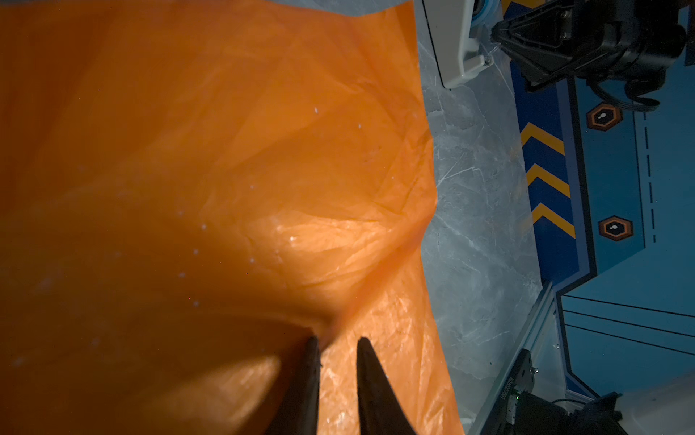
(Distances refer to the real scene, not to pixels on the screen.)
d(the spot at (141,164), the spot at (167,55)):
2.8 centimeters.
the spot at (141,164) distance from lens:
6.4 centimeters.
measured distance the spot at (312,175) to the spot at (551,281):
71.7 centimeters.
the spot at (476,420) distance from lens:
32.7 centimeters.
